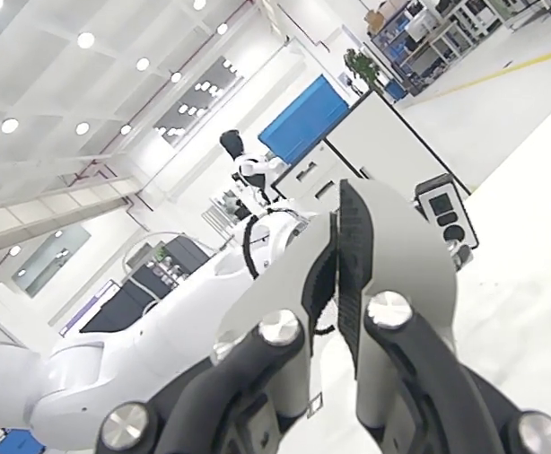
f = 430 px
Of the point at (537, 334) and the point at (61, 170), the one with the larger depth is the point at (61, 170).
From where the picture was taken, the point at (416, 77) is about 19.0 ft away.
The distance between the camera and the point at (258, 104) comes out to 19.6 ft.
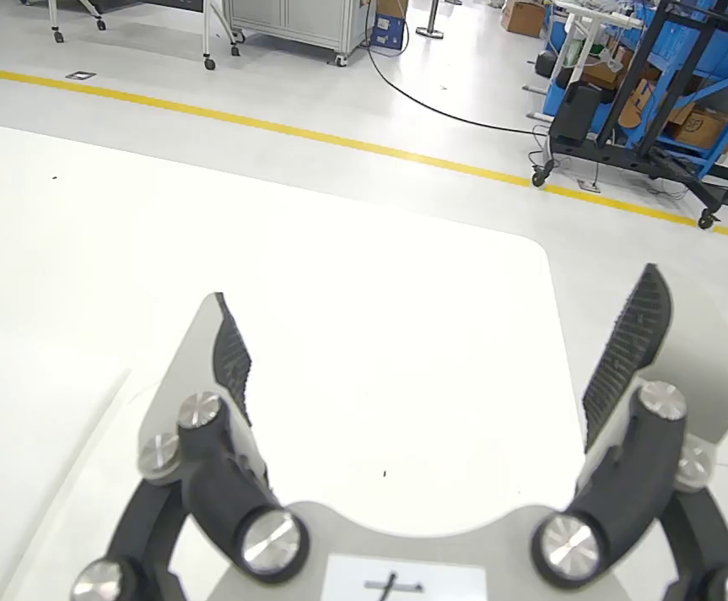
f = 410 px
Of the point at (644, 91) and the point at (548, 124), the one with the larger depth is the point at (548, 124).
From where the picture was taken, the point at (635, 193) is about 6.9 ft away.
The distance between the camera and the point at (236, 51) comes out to 9.4 ft.
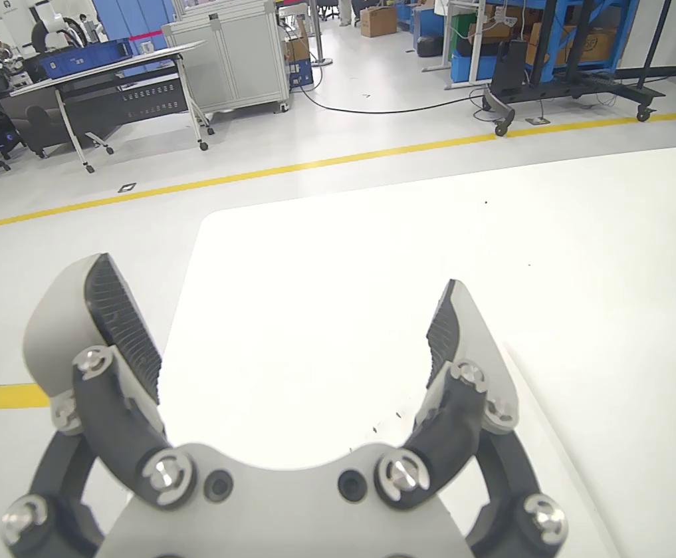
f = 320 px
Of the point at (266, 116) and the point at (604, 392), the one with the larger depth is the point at (266, 116).
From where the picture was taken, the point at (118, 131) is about 10.3 ft away.
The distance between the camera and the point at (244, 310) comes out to 1.2 ft.
